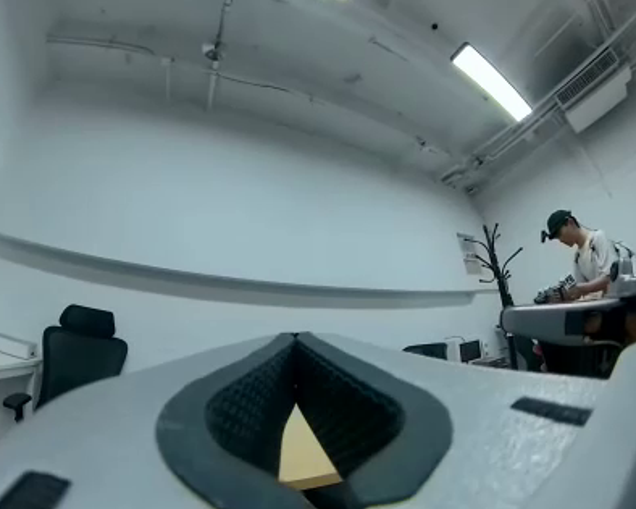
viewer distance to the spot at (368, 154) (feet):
9
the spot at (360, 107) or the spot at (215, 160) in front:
spot at (215, 160)
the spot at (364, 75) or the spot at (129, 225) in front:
spot at (129, 225)
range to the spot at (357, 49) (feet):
6
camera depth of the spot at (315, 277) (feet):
6
